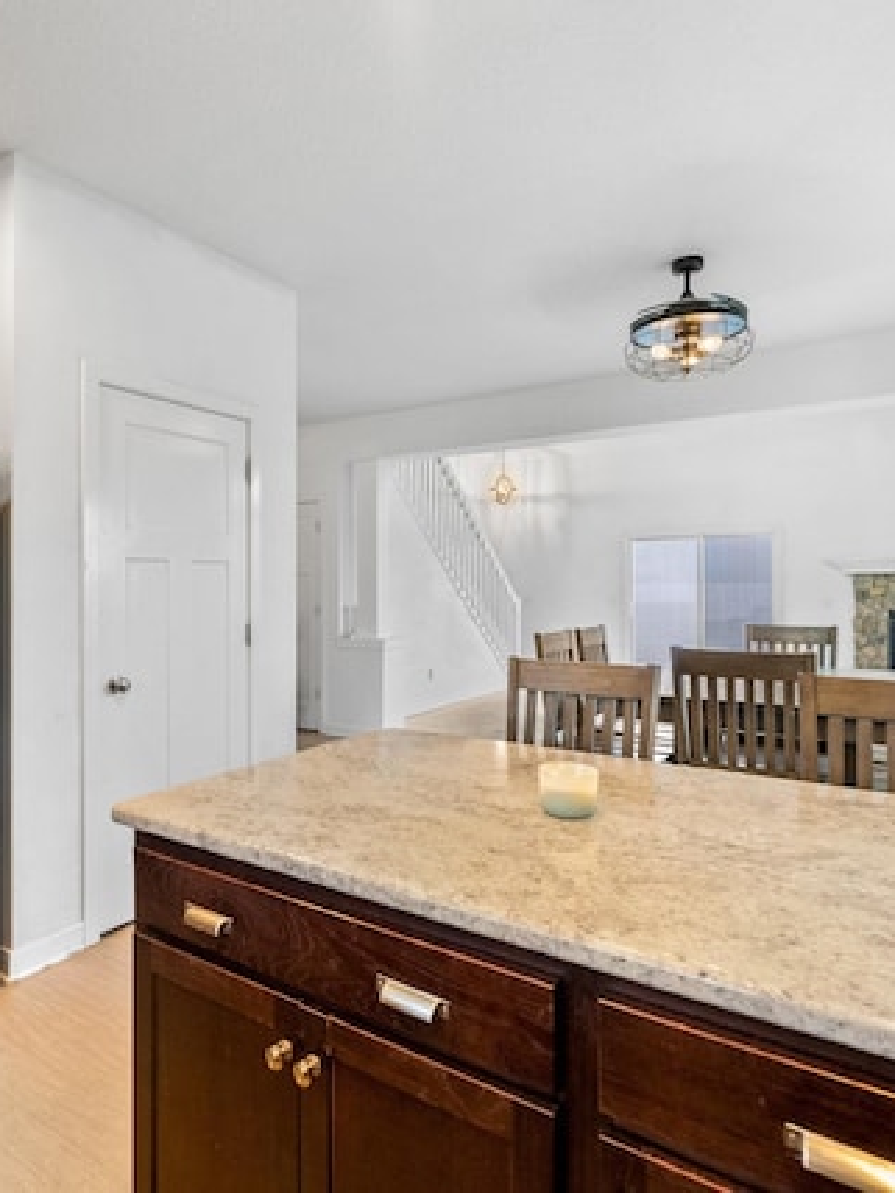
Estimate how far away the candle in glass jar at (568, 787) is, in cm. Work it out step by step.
Edges: (538, 790), (599, 790)
Actual size ≈ 10.4 cm
Size in the image = 599 - 538 = 61 px
Focal length ≈ 770 px
Distance from the camera = focal length × actual size / size in the image = 770 × 10.4 / 61 = 131.3 cm
